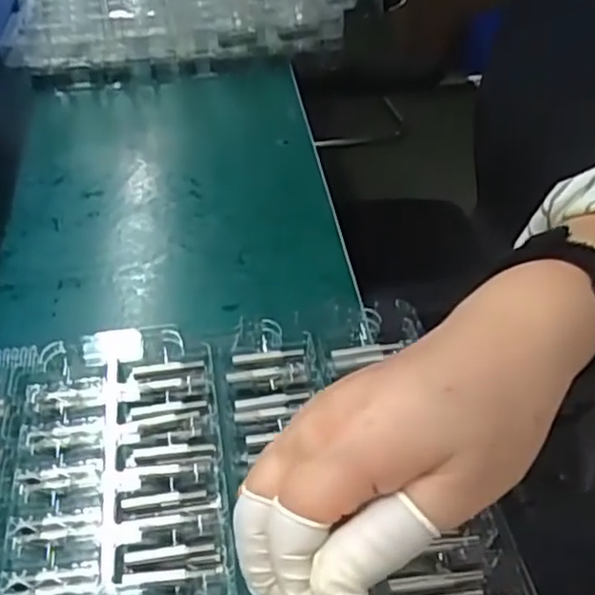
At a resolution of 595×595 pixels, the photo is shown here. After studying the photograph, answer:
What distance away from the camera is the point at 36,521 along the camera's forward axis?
0.317m

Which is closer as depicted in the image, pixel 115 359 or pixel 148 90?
pixel 115 359

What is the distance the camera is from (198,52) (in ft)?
2.311

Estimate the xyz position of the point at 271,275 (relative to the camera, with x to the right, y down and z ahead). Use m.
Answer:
(-0.020, -0.014, 0.476)

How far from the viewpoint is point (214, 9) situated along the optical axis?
28.22 inches

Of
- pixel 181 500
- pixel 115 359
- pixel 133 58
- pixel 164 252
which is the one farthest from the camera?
pixel 133 58

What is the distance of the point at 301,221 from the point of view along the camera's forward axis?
0.513 metres

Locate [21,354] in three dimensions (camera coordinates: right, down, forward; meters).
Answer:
(-0.165, 0.034, 0.384)

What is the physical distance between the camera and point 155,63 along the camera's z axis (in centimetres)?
69.9

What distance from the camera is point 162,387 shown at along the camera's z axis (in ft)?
1.242

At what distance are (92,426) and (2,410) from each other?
56mm

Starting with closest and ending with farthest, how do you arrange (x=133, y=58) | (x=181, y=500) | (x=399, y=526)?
(x=399, y=526) < (x=181, y=500) < (x=133, y=58)

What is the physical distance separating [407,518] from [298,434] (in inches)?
1.69

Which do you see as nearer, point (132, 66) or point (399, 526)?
point (399, 526)

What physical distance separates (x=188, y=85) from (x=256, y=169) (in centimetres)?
18.3

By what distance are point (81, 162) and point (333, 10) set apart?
0.305 m

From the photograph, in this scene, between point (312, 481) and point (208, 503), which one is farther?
point (208, 503)

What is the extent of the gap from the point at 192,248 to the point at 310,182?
0.114 meters

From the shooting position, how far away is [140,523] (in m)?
0.310

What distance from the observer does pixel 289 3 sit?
2.316 feet

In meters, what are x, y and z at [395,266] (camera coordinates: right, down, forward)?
(0.175, -0.052, 1.257)

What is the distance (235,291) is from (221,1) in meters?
0.407

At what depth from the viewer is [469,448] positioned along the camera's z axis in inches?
7.77
